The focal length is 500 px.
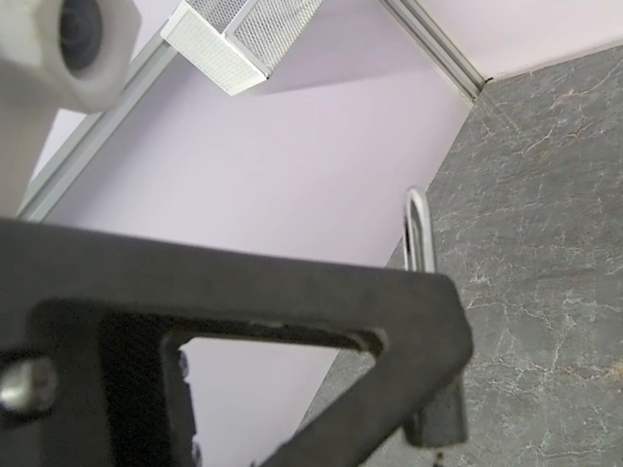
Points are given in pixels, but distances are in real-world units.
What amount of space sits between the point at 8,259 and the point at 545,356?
40.9cm

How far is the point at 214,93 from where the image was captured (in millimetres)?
705

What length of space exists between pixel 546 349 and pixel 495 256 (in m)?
0.14

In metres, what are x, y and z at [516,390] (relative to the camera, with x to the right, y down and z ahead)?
(0.179, 0.129, 0.406)

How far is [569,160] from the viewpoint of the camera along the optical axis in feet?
1.63

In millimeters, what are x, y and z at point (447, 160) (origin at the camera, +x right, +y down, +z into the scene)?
(214, -106, 739)

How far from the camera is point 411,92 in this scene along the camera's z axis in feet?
2.62

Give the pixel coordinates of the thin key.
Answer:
[439, 454]

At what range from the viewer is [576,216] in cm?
44.6

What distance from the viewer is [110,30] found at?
5.43 inches

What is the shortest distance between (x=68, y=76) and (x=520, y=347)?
1.338 feet

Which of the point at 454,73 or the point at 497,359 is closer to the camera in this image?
the point at 497,359

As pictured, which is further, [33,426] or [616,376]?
[616,376]

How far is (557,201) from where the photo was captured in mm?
482

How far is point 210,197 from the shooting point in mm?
708

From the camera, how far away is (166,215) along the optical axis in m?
0.69

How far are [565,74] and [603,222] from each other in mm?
266

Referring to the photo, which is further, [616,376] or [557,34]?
[557,34]
